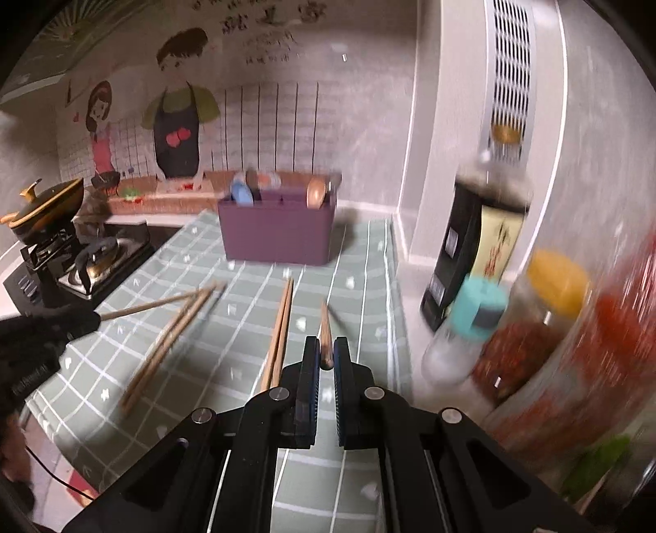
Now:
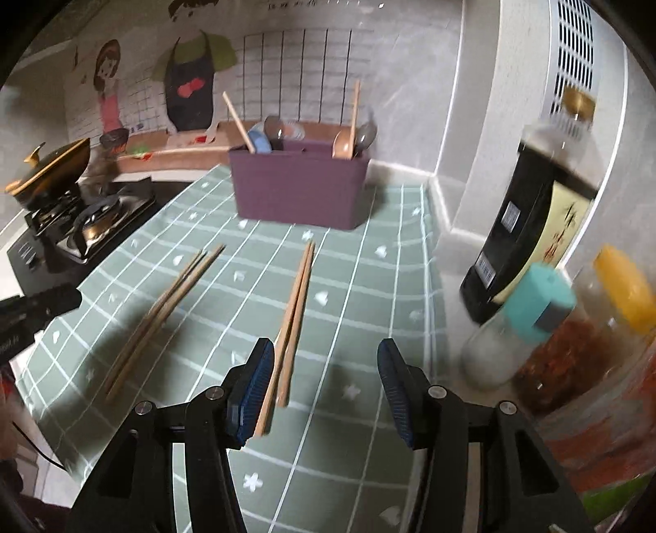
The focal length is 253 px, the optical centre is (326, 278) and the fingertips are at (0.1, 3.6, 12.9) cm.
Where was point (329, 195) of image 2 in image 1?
[304, 237]
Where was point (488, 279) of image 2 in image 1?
[440, 294]
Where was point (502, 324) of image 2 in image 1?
[448, 329]
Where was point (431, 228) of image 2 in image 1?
[392, 257]
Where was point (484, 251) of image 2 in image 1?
[436, 272]
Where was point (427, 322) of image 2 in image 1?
[389, 336]
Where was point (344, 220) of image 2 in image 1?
[318, 257]
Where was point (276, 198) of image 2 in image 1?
[259, 242]
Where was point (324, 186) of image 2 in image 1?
[299, 230]
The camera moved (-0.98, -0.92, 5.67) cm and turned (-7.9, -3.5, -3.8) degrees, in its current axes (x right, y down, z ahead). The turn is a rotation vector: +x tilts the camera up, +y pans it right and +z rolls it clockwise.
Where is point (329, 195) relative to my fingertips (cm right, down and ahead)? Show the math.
Same point in image 1: (304, 237)
Lens distortion: small
With the camera's turn undone = (304, 237) rotated by (7.9, 3.5, 3.8) degrees = (323, 199)
Shift in x = 323 - 329 = -6 px, too small to triangulate
Depth by eye: about 31.3 cm
Right of the camera: about 0.4 cm
Down from the camera: about -10.6 cm
From the fingertips = (right, down, depth) - fingertips = (0.4, -10.6, 31.3) - (0.1, 3.6, 12.9) = (0.3, -14.2, 18.4) cm
Is that point where the fingertips would close? no
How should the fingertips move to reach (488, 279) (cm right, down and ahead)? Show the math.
Same point in image 1: (440, 294)
Lens distortion: too large to triangulate
Depth by eye: about 21.9 cm
Right of the camera: about 16.4 cm
Down from the camera: about 0.1 cm
From the fingertips = (right, down, depth) - fingertips = (16.4, 0.1, 21.9) - (0.1, 3.6, 12.9) = (16.3, -3.5, 9.0) cm
Is that point where the fingertips would close? no
